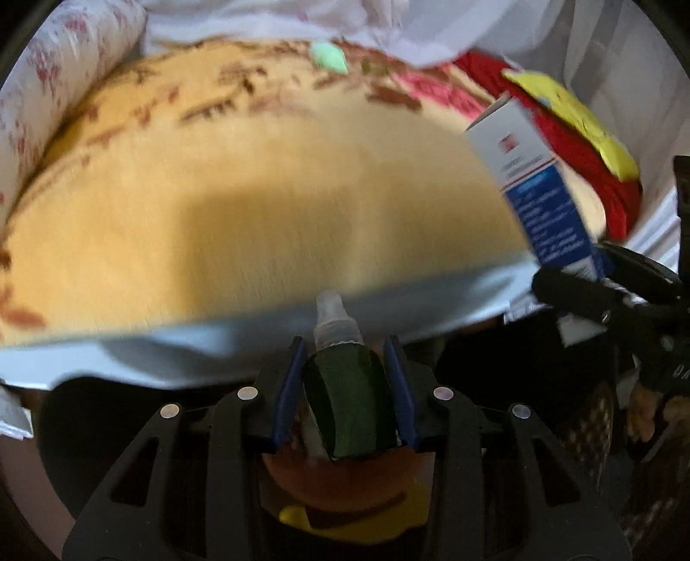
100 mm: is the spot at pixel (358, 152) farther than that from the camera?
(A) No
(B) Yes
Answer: (B) Yes
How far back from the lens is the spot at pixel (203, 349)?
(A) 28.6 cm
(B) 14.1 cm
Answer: (A) 28.6 cm
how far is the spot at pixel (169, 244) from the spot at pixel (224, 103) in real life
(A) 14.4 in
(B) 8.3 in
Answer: (B) 8.3 in
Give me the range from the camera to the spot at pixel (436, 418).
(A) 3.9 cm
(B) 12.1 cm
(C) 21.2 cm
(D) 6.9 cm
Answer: (D) 6.9 cm
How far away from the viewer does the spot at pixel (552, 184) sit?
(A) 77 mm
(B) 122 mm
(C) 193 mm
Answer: (A) 77 mm
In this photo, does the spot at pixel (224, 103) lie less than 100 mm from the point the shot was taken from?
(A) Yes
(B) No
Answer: (B) No
